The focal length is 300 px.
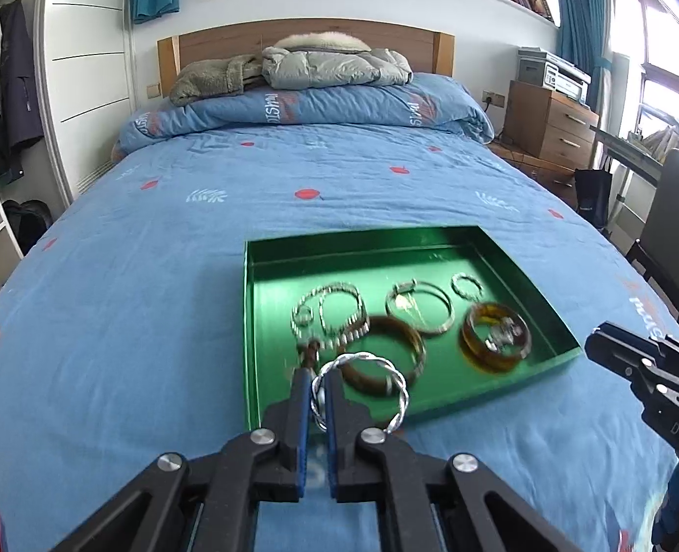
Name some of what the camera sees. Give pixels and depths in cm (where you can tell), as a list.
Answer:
- twisted silver bracelet (361,388)
- bed (135,272): 32.2 cm

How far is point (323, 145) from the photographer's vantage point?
0.76m

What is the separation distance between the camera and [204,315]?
0.27 m

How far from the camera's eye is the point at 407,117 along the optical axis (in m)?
1.05

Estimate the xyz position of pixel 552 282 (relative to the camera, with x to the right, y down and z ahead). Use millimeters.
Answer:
(301, 3, 348)

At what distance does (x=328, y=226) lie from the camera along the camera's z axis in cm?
40.8

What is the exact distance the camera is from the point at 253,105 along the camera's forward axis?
0.94m

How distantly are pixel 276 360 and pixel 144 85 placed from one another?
6.049ft

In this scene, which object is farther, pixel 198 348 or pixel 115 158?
pixel 115 158

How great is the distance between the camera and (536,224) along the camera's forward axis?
0.50 m

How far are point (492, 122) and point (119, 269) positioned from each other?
2042 millimetres

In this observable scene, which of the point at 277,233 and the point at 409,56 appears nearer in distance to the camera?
the point at 277,233

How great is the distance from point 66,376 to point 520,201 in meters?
0.83

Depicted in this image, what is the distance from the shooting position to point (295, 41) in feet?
3.16

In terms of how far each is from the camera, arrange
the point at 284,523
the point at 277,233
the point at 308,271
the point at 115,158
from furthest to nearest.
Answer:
the point at 115,158 → the point at 277,233 → the point at 308,271 → the point at 284,523

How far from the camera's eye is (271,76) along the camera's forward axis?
0.90 metres

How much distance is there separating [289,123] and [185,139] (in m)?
0.38

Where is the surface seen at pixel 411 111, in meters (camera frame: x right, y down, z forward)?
(0.291, -0.647, 1.037)
